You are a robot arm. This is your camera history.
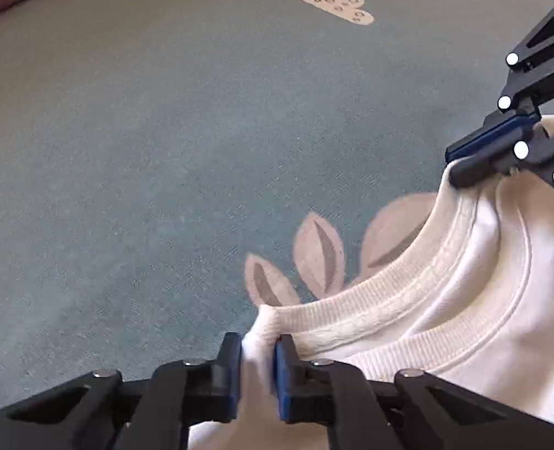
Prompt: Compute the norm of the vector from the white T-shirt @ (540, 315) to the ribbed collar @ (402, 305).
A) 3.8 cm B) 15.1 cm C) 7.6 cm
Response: C)

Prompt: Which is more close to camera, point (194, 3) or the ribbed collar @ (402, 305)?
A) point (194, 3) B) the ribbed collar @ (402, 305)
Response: B)

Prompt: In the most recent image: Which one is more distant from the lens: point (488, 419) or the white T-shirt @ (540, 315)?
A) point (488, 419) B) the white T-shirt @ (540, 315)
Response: B)

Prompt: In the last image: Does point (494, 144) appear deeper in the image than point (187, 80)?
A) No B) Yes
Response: A)

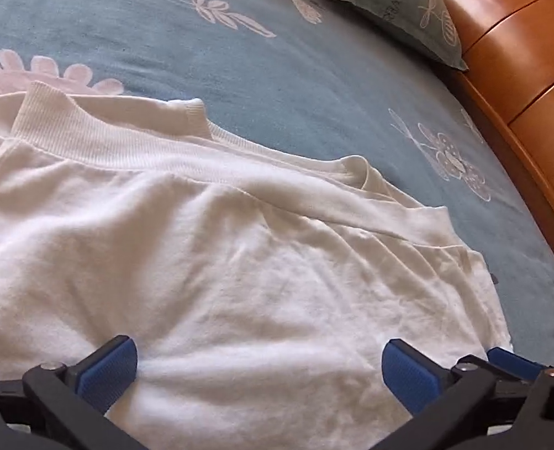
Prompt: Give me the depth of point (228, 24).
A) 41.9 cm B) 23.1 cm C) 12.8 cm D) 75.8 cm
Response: A)

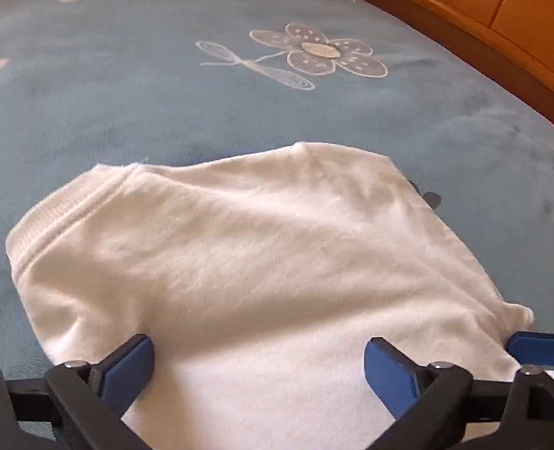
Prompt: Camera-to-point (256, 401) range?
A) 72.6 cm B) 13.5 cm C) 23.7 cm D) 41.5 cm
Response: B)

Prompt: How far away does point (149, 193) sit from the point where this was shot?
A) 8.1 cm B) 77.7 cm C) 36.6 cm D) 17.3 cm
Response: D)

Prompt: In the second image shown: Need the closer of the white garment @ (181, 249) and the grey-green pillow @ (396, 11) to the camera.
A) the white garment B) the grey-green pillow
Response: A)

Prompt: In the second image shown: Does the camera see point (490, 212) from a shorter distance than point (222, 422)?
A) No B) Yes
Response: A)

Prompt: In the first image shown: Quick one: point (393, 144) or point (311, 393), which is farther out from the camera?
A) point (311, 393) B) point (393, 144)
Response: B)

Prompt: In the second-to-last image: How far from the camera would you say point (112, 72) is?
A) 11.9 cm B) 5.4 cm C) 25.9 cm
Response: C)

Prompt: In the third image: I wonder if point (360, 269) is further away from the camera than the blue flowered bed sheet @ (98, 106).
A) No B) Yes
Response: A)

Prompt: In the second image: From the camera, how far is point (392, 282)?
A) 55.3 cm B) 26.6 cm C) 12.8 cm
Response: B)

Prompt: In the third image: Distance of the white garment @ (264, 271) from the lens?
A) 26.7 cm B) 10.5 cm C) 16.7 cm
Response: C)

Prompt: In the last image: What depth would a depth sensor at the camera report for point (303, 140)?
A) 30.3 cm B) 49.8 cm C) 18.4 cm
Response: A)

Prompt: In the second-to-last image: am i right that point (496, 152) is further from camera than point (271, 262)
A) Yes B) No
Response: A)

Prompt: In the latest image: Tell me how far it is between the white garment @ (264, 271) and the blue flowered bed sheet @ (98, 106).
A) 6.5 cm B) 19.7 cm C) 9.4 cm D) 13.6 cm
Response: B)

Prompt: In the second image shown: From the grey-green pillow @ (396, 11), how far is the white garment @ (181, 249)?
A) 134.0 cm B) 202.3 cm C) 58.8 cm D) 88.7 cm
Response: D)

